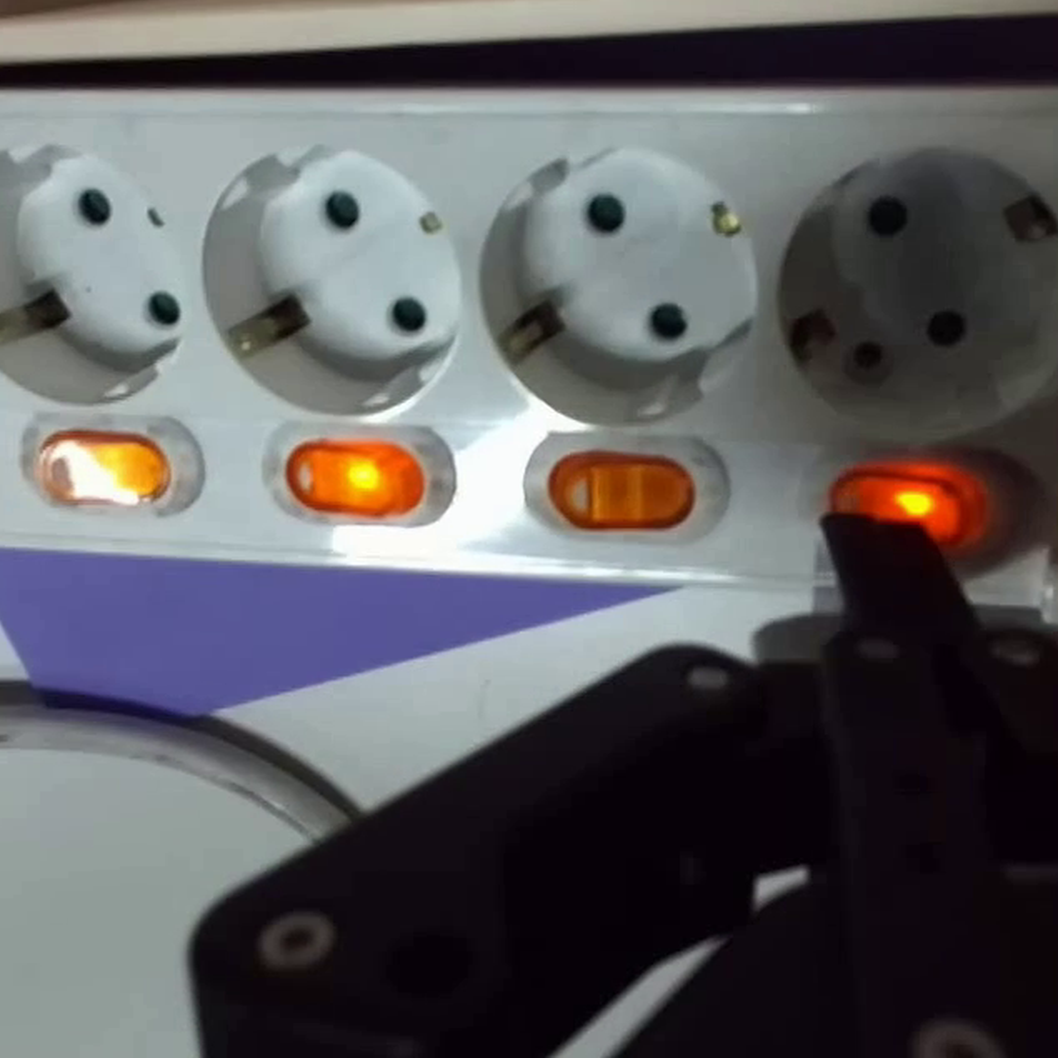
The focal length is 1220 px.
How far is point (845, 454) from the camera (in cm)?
17.4
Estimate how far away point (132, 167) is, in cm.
17.5
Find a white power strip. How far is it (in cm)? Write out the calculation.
Location: (605, 330)
Edges: (563, 95), (563, 573)
Apparent size = 573 − 95 = 478 px
Actual size ≈ 7.1 cm
Depth = focal length × actual size ÷ apparent size = 1220 × 7.1 ÷ 478 = 18.1 cm
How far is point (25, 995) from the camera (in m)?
0.290
